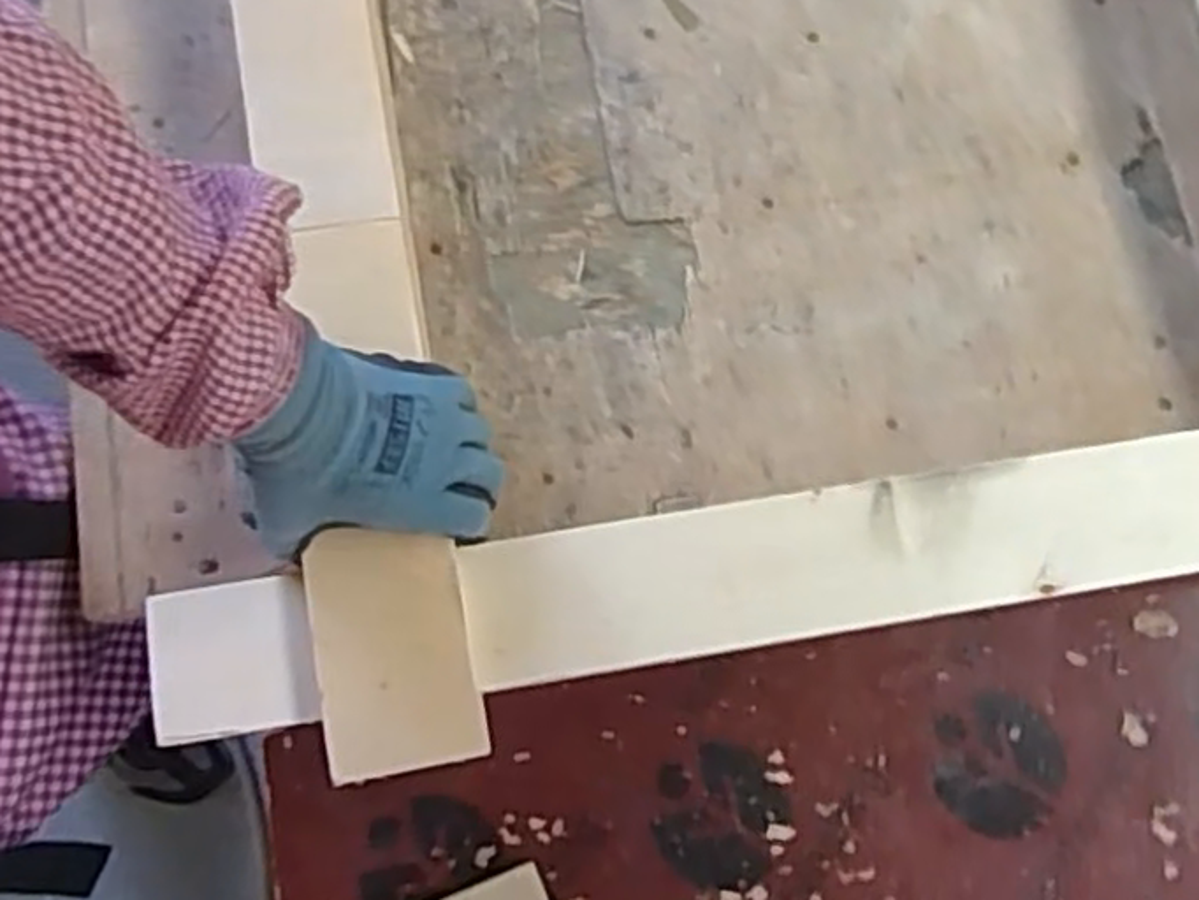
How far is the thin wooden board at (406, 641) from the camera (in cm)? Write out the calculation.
Edge pixels: (366, 529), (410, 772)
Real span ≈ 11.4 cm
Span in pixels = sqrt((410 - 366)^2 + (772 - 529)^2) = 247 px
Focal length ≈ 1160 px
Distance = focal length * real span / span in pixels = 1160 * 11.4 / 247 = 53.5 cm
